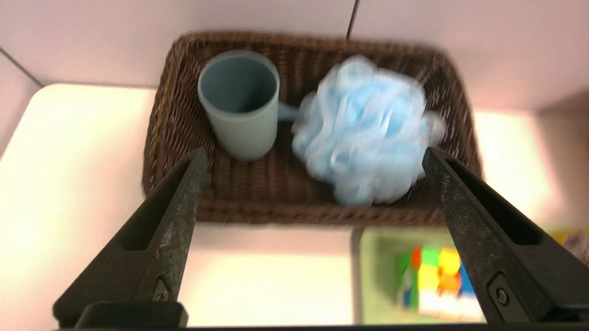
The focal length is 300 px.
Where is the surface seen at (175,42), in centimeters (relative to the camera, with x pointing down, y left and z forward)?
(-12.4, 12.0, 30.5)

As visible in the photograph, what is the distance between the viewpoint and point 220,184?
0.346 m

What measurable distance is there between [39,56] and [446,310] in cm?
52.9

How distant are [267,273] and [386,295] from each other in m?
0.128

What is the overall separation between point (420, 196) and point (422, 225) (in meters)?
0.071

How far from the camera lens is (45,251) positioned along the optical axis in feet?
1.038

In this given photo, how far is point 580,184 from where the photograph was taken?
1.214 ft

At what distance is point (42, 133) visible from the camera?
0.375 m

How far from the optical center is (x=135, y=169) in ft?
1.176

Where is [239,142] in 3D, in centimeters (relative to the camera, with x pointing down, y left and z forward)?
(-2.1, 5.5, 31.0)

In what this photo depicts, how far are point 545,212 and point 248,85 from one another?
0.382 metres

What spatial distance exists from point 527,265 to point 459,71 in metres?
0.344

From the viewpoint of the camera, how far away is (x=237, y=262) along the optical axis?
0.319 meters

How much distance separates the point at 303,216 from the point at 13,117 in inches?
15.80

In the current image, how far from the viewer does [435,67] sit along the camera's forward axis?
1.032ft

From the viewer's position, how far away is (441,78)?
30.8 centimetres

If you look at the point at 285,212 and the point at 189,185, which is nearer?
the point at 189,185

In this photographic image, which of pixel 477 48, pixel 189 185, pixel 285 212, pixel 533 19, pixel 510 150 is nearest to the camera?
pixel 189 185

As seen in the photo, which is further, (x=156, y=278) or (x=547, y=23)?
(x=547, y=23)

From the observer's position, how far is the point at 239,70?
1.002 feet

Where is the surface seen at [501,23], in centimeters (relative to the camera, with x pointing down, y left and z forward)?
(-13.9, -20.9, 29.3)

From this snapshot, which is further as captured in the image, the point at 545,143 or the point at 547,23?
the point at 545,143

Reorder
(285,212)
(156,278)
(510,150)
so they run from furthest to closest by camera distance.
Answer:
1. (510,150)
2. (285,212)
3. (156,278)
